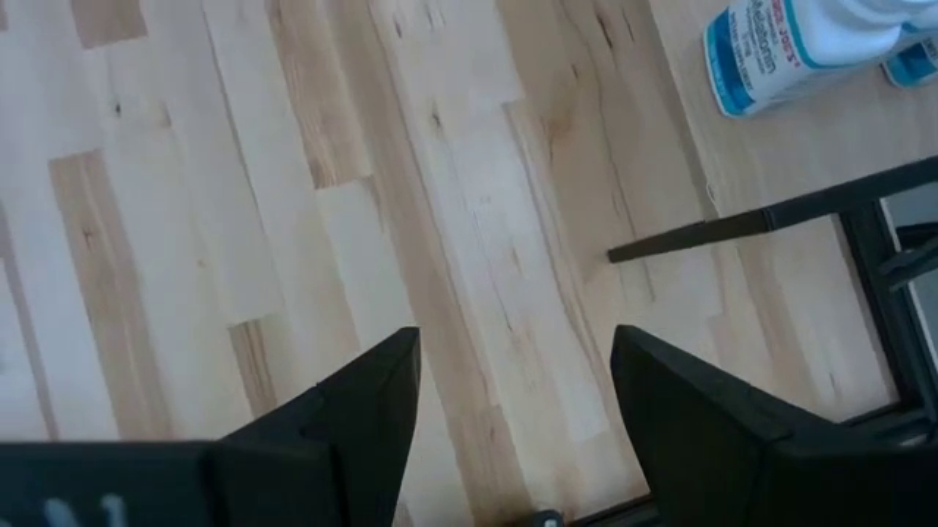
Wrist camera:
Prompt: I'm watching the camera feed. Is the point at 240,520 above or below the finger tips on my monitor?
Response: The point at 240,520 appears below the finger tips in the shot.

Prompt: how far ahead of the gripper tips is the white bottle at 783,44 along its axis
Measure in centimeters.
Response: 10.7 cm in the pointing direction.

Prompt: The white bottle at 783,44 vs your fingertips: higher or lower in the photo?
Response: The white bottle at 783,44 is higher in the photo.

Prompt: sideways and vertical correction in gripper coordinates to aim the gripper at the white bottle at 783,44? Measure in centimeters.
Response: The gripper should go 11.1 cm to the right and 7.2 cm up.

